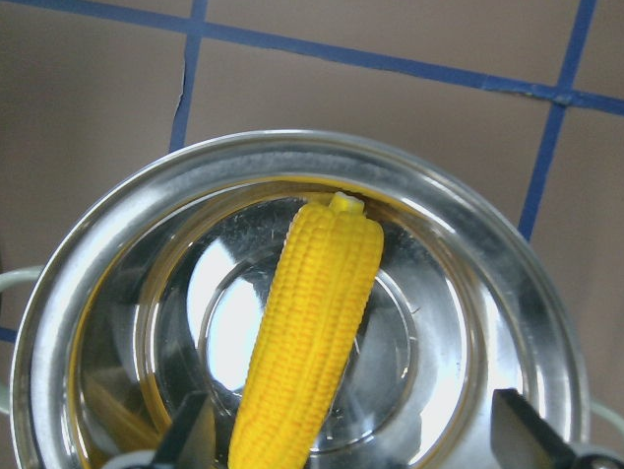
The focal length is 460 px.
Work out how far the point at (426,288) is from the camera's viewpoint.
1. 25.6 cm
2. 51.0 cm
1.
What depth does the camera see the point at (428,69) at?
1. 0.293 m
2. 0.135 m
1.
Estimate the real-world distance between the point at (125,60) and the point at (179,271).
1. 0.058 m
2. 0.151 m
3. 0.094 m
2.
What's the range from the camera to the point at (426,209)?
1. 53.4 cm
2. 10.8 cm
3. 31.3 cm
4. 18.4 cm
4.
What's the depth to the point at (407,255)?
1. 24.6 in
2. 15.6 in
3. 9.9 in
3.
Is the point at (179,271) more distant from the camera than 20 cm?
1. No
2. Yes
2.
